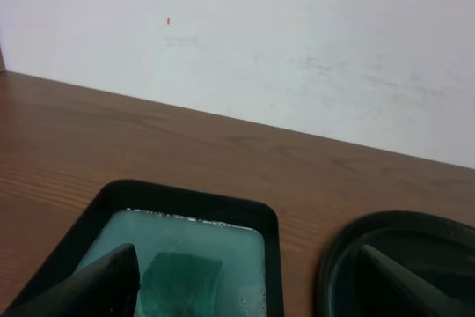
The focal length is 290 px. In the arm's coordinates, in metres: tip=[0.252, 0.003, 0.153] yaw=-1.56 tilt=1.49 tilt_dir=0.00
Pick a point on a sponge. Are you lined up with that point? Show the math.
Sponge: at (181, 277)
Going straight down, the gripper lands: below the image
Error right in the image ≈ -0.028 m
Error up in the image ≈ 0.088 m
Image right, in the arm's axes = (cos(yaw), sin(yaw)) = (cos(-1.56), sin(-1.56)) = (0.011, -1.000)
Image up, in the arm's axes = (-sin(yaw), cos(yaw)) = (1.000, 0.011)
Move = error right · image right + error up · image up = -0.028 · (0.011, -1.000) + 0.088 · (1.000, 0.011) = (0.088, 0.029) m
Goal = tip + move = (0.252, 0.003) + (0.088, 0.029) = (0.340, 0.032) m
Length of the move = √(0.088² + 0.029²) = 0.093 m
Lined up (within 0.02 m)? 0.093 ≥ 0.02, so no
